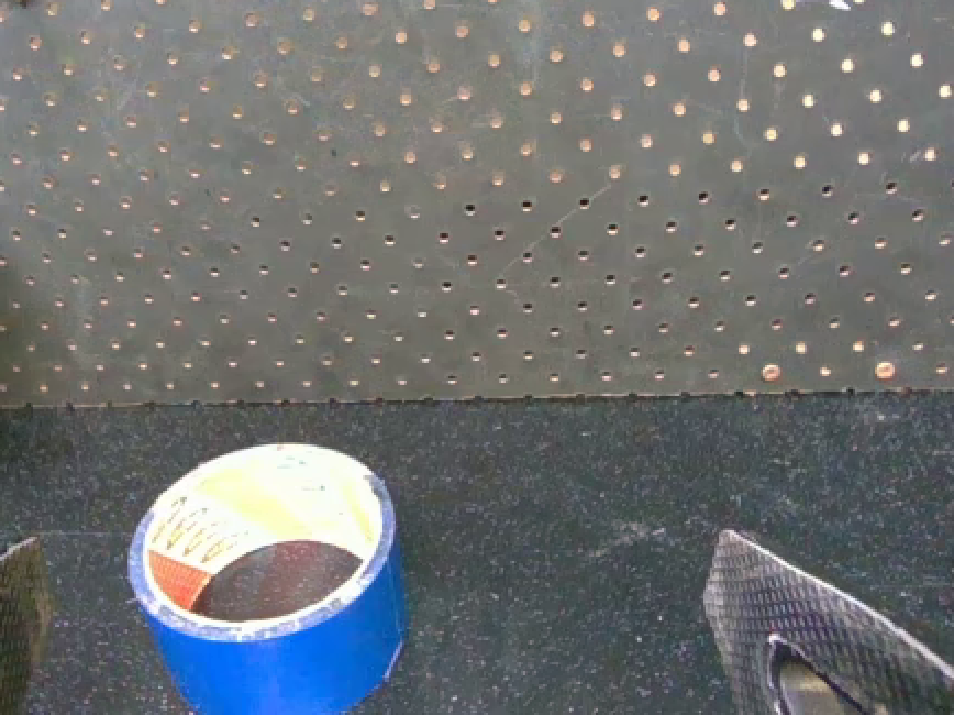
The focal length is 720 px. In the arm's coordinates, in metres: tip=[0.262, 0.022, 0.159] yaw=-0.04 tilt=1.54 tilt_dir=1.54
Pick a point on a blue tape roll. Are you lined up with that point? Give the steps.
Blue tape roll: pixel (267, 579)
Spot straight below the gripper: below the image
Error right in the image ≈ -0.064 m
Error up in the image ≈ 0.127 m
Image right, in the arm's axes = (cos(yaw), sin(yaw)) = (cos(-0.04), sin(-0.04)) = (0.999, -0.040)
Image up, in the arm's axes = (-sin(yaw), cos(yaw)) = (0.040, 0.999)
Move = error right · image right + error up · image up = -0.064 · (0.999, -0.040) + 0.127 · (0.040, 0.999) = (-0.059, 0.129) m
Goal = tip + move = (0.262, 0.022) + (-0.059, 0.129) = (0.203, 0.151) m
Distance to move = √((-0.059)² + 0.129²) = 0.142 m
Lined up (within 0.02 m)? 0.142 ≥ 0.02, so no
